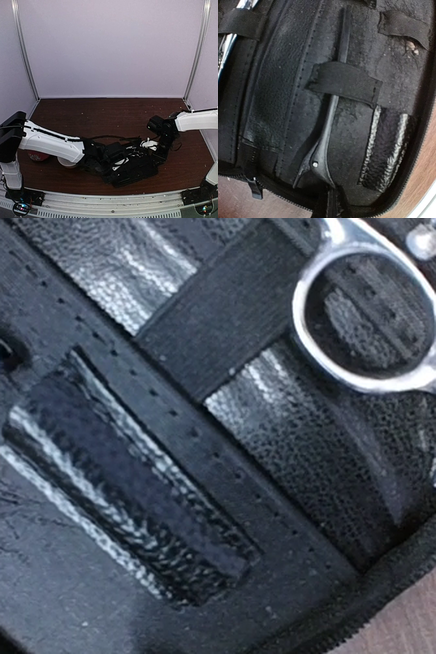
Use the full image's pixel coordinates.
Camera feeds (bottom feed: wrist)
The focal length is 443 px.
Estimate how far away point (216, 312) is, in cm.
7.0
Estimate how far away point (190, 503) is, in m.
0.08
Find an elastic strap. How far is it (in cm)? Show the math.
Pixel: (224, 307)
Endpoints: (195, 273), (267, 347)
Apparent span = sqrt((267 - 195)**2 + (347 - 273)**2) = 103 px
True span ~ 1.7 cm
Distance = focal length * true span / apparent span = 443 * 1.7 / 103 = 7.3 cm
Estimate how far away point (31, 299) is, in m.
0.08
